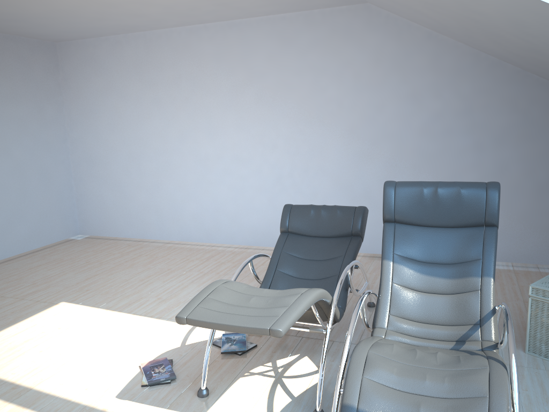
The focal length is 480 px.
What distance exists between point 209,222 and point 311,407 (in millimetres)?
4017

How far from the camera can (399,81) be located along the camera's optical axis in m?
5.34

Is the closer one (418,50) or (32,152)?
(418,50)

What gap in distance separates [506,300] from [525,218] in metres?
1.24

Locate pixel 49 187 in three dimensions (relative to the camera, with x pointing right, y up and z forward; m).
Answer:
(-3.28, 0.27, 6.91)

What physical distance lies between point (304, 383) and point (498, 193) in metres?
1.74

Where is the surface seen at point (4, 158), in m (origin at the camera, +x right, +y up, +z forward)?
(-3.54, 0.62, 6.22)

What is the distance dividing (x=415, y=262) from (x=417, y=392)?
1.09 metres

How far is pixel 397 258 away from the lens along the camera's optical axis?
10.1 feet

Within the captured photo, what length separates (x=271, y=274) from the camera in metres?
3.78

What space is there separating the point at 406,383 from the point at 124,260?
4662mm

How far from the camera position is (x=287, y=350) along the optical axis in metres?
3.57

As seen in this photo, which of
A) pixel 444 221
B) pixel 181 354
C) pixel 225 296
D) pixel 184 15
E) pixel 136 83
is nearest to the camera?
pixel 225 296

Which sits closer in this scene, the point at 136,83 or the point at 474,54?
the point at 474,54

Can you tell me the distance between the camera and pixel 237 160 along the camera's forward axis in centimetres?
625

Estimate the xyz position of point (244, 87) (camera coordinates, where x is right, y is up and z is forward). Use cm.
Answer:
(-38, 151, 603)

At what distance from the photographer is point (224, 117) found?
6.21 meters

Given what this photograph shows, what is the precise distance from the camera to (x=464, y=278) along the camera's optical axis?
9.55 feet

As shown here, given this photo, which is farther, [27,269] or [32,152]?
[32,152]

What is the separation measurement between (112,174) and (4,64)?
77.3 inches

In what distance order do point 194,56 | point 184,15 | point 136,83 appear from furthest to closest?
1. point 136,83
2. point 194,56
3. point 184,15

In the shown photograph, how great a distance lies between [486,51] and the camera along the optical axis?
4823mm

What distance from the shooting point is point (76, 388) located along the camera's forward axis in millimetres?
3159
